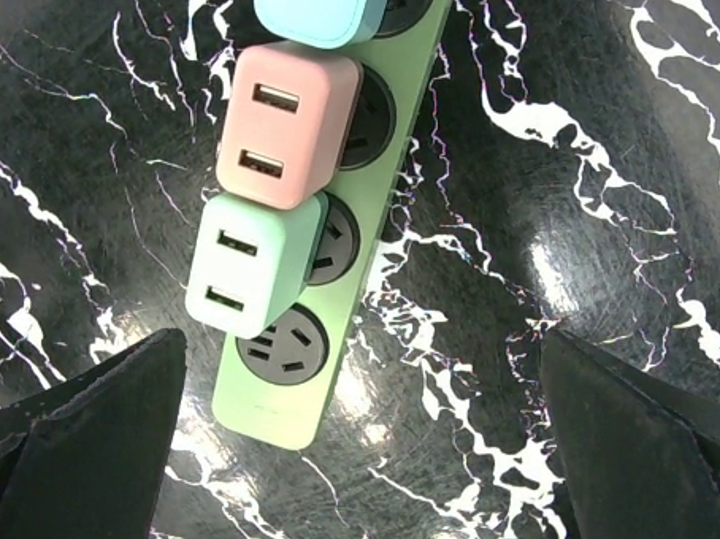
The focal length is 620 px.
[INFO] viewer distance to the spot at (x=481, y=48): 9 inches
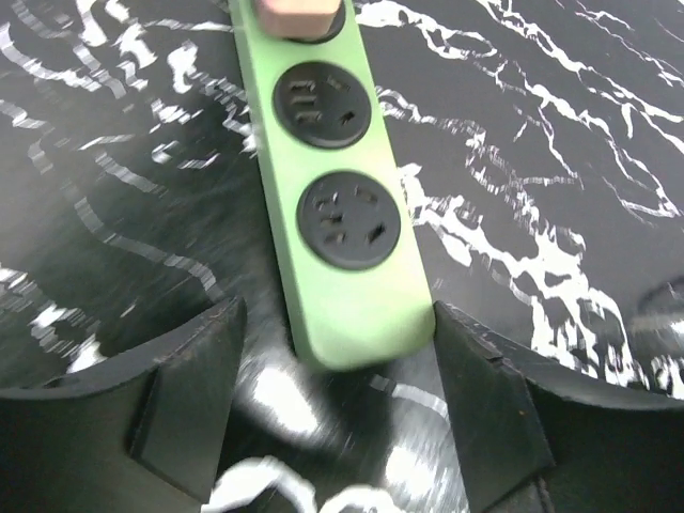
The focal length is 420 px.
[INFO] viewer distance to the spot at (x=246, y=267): 6 inches
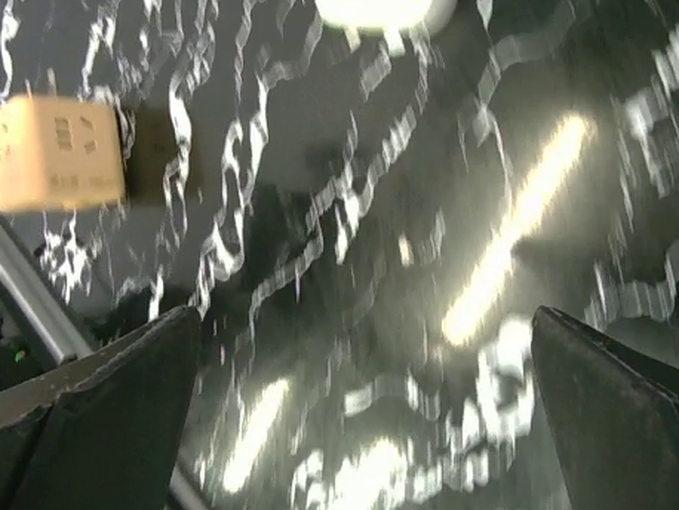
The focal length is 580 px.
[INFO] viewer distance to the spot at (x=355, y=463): 10 inches
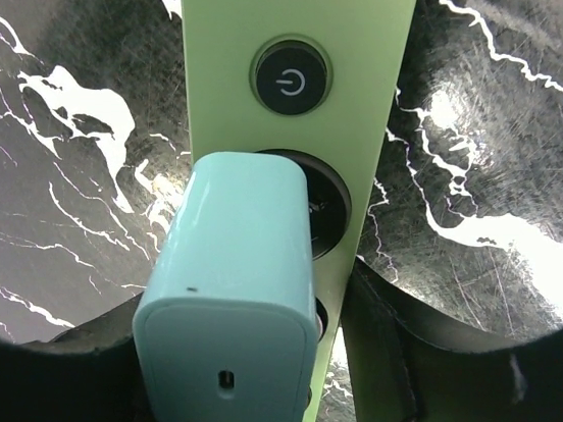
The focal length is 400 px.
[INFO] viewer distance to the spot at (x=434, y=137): 5 inches
